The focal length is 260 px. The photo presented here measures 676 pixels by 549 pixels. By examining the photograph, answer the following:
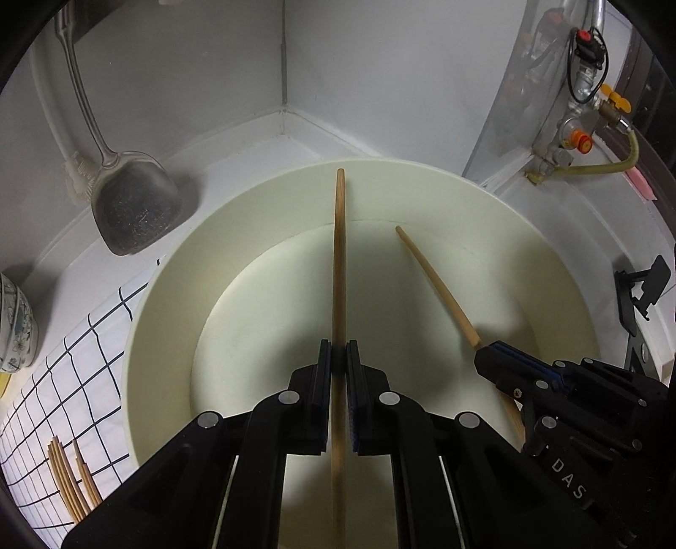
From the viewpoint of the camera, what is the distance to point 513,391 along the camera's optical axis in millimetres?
99

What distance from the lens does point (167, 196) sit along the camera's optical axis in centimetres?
19.7

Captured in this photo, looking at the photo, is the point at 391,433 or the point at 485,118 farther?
the point at 485,118

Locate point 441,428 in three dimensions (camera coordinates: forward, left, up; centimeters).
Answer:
(7.0, -3.4, -4.8)

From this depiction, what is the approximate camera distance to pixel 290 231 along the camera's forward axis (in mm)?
191

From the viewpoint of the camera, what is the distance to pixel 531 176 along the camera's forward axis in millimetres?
319

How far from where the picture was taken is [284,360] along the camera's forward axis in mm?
154

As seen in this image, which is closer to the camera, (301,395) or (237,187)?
(301,395)

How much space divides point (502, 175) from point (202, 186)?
0.364 meters

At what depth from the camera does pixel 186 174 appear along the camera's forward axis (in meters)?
0.264

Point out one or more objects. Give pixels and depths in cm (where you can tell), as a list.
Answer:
- basin (549,270): 14.9 cm
- checked mat (64,359)

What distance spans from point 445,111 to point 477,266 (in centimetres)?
13.0

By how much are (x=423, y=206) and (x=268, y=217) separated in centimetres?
12.0

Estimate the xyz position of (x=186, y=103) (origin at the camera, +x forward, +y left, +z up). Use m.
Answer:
(0.204, 0.173, 0.204)

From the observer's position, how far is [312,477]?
0.392ft

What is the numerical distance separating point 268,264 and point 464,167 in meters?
0.170

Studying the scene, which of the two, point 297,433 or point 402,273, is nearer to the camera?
point 297,433

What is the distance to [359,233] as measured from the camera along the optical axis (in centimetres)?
20.2
